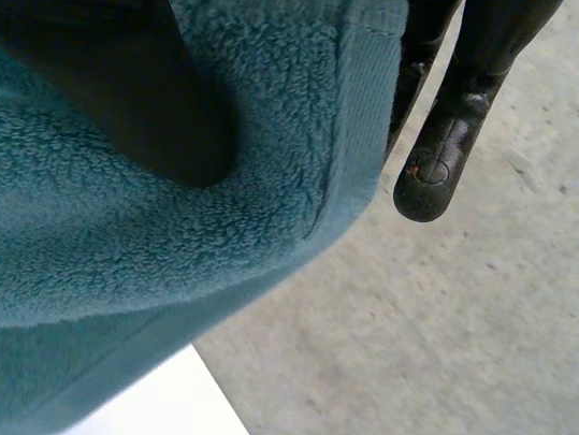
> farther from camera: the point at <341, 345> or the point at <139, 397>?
point at <341, 345>
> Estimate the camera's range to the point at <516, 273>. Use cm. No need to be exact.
61
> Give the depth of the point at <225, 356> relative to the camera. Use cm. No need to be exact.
67
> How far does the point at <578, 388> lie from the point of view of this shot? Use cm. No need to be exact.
58
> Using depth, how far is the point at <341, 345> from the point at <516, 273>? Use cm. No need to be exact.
28
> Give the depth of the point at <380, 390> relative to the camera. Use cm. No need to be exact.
63
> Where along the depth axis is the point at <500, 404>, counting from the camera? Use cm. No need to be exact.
60
